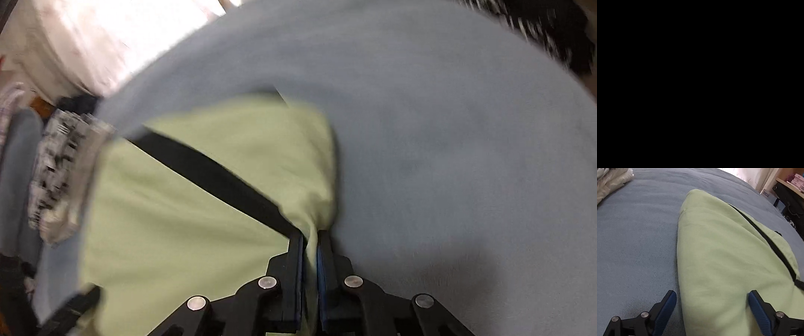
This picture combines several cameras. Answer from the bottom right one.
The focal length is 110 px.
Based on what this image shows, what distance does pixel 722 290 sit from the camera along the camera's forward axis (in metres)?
0.104

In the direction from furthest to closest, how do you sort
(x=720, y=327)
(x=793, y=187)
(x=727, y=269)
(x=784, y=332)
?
(x=793, y=187)
(x=727, y=269)
(x=720, y=327)
(x=784, y=332)

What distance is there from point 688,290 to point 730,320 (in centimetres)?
4.8

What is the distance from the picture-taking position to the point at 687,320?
0.091m

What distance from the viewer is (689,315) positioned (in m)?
0.091

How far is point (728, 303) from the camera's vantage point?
98mm

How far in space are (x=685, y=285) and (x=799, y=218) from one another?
1218 millimetres

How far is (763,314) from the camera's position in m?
0.071

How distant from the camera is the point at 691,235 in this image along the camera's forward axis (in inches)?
5.48

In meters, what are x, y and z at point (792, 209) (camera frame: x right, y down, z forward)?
(0.905, -0.459, 0.832)

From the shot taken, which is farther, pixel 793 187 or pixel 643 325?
pixel 793 187

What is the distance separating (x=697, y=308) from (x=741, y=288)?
0.177 ft

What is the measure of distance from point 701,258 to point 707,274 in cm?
1.9

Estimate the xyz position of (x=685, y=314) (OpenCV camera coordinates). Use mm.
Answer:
(-15, 57, 95)

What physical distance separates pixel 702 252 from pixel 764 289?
0.310 ft

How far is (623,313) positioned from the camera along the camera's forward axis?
90 millimetres

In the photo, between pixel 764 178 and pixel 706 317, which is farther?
pixel 764 178

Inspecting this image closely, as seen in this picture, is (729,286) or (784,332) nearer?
(784,332)

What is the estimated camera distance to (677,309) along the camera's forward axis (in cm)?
11.3

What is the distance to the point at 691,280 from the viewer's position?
0.357 ft

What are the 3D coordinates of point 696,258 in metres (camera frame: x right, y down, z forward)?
(-0.004, 0.007, 0.121)

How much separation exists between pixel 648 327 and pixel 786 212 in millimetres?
1328

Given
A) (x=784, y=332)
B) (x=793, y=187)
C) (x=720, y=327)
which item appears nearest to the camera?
(x=784, y=332)
